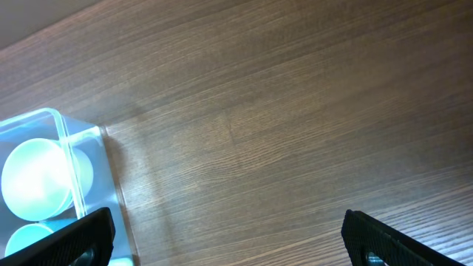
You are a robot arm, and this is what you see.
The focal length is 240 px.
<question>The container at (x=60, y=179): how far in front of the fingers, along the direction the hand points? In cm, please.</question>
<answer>~25.0 centimeters</answer>
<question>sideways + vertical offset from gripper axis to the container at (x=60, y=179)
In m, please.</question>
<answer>0.289 meters to the left; 0.164 meters down</answer>
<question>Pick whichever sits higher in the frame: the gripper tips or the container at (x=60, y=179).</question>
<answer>the container at (x=60, y=179)</answer>
